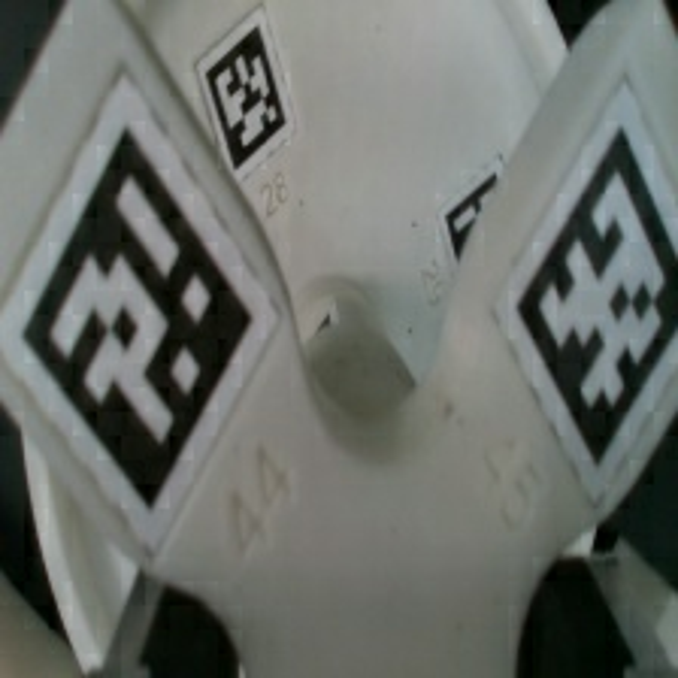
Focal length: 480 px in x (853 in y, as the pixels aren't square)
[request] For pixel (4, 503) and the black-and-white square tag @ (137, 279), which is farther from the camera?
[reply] That would be pixel (4, 503).
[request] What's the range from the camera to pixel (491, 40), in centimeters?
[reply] Somewhere near 15.8 cm.
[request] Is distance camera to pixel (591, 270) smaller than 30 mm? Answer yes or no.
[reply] No
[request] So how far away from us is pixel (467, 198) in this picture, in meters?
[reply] That's 0.161 m.
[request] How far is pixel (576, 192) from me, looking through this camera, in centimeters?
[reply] It's roughly 6.1 cm from the lens.
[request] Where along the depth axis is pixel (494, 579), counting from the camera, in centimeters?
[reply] Pixel (494, 579) sits about 7.3 cm away.
